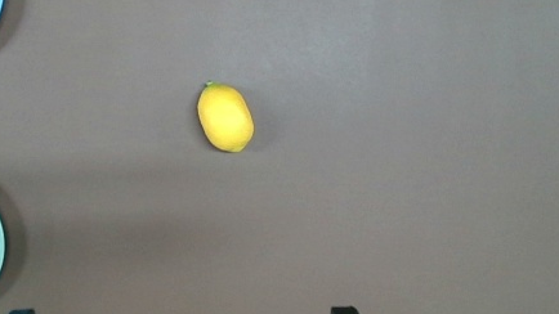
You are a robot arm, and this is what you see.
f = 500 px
**Question:** Would you say the lemon at (224, 115) is wider than 90 mm?
**Answer:** no

**Question:** The length of the lemon at (224, 115) is what?
**Answer:** about 89 mm

**Question:** How far from the camera would you say the lemon at (224, 115) is?
**Answer:** about 587 mm

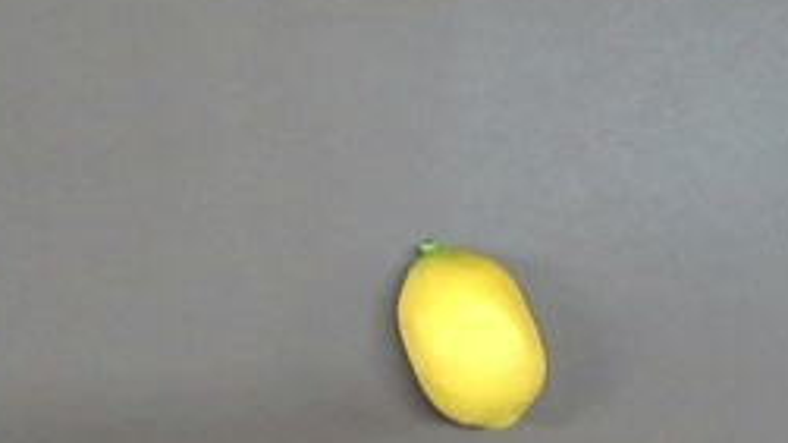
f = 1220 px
**Question:** How far from the camera would you say the lemon at (463, 309) is?
**Answer:** about 540 mm

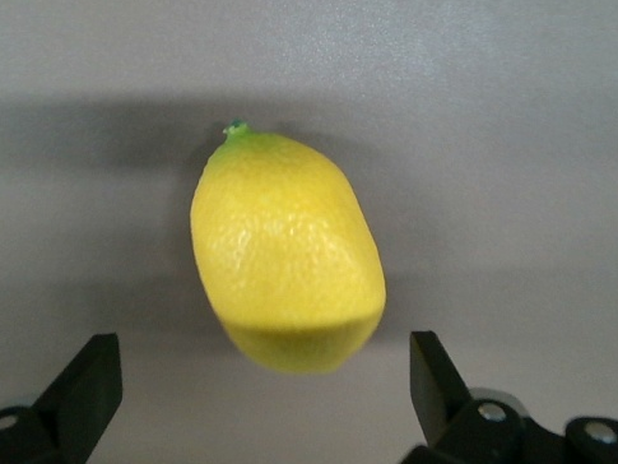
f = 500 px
**Question:** How far from the camera would you say the lemon at (288, 263) is?
**Answer:** about 151 mm

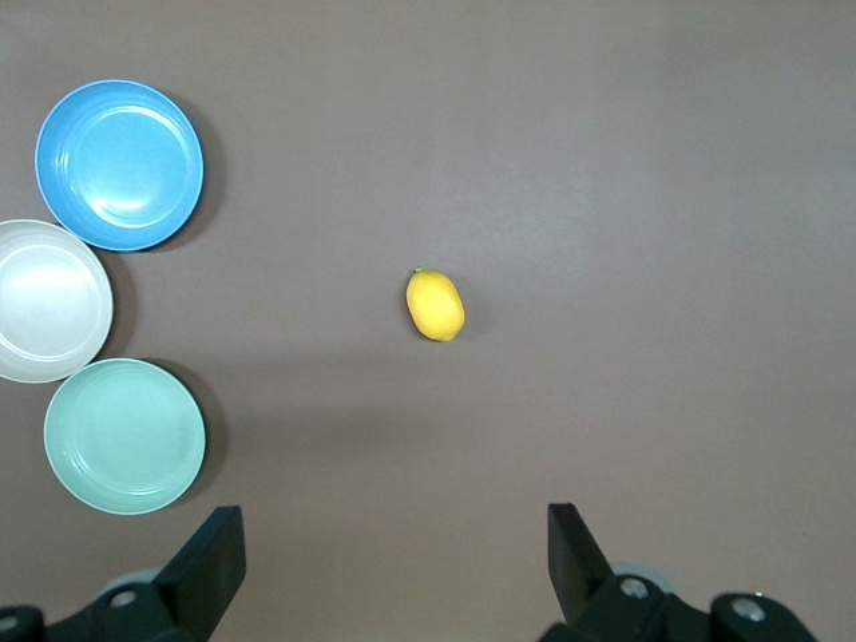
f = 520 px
**Question:** How far from the camera would you say the blue plate at (117, 147) is?
**Answer:** about 624 mm

